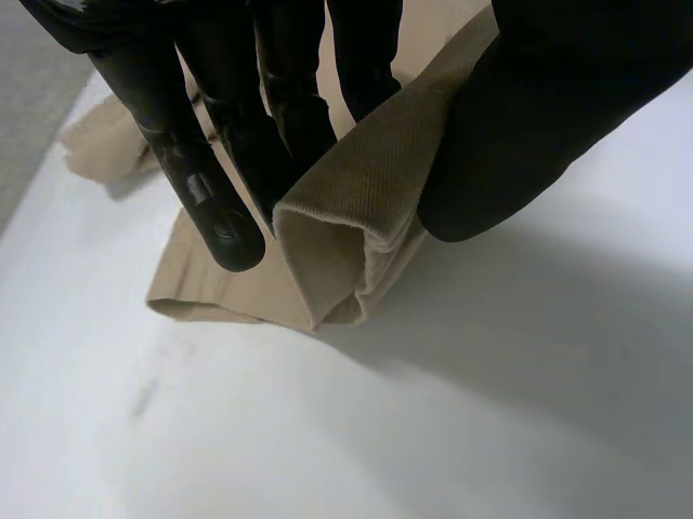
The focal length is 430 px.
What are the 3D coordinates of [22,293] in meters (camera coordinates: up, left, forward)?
(-0.035, 0.376, 0.486)

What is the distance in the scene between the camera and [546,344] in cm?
15.5

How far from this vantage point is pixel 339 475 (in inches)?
6.93

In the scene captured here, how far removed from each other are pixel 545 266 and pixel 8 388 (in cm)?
49.1

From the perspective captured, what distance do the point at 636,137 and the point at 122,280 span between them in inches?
13.76

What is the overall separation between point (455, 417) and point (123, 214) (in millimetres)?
348

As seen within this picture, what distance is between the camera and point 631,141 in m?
0.165

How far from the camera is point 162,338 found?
0.280 metres

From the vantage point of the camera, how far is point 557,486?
0.459 ft

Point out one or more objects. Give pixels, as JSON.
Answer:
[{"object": "tan shorts", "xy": [348, 239]}]

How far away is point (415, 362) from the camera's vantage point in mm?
178

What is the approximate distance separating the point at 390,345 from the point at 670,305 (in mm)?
104

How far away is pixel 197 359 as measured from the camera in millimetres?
252

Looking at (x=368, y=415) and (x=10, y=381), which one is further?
(x=10, y=381)

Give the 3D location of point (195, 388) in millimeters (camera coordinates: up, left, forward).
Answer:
(-72, 87, 243)

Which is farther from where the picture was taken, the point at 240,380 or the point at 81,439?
the point at 81,439

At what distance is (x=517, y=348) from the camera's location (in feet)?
0.522

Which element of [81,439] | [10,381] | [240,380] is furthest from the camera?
[10,381]
